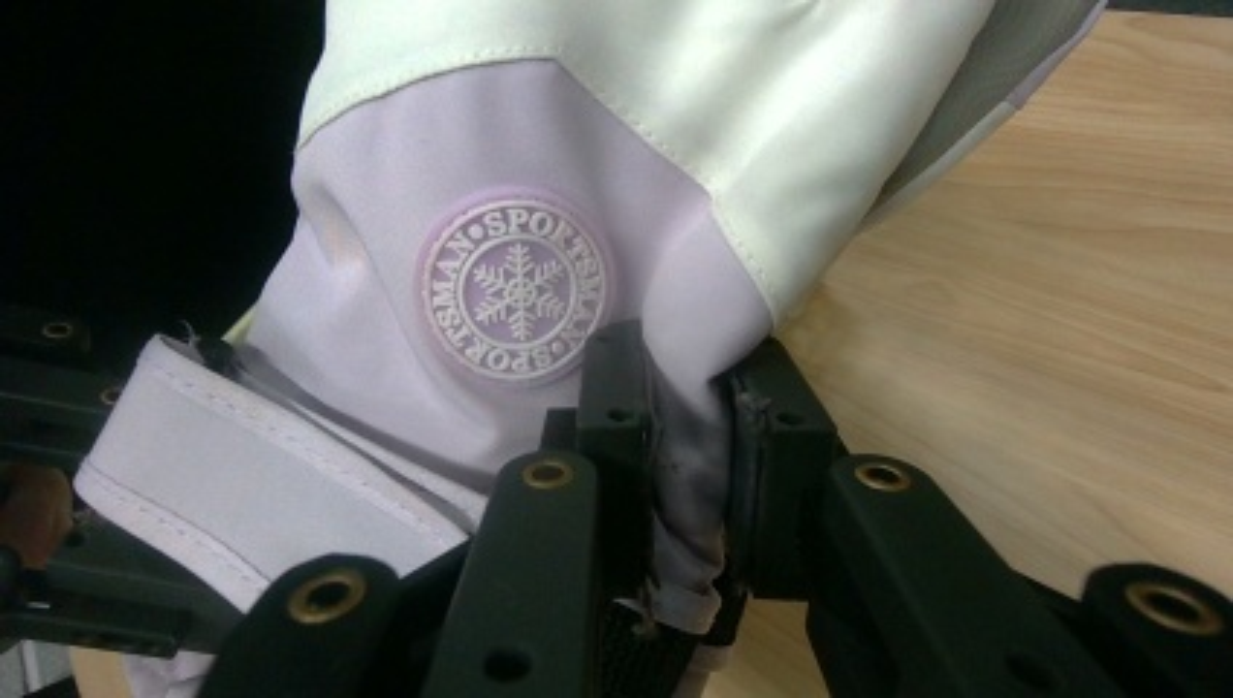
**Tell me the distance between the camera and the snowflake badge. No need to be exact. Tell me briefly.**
Depth: 4 inches.

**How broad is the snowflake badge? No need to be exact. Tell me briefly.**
Just about 1 inch.

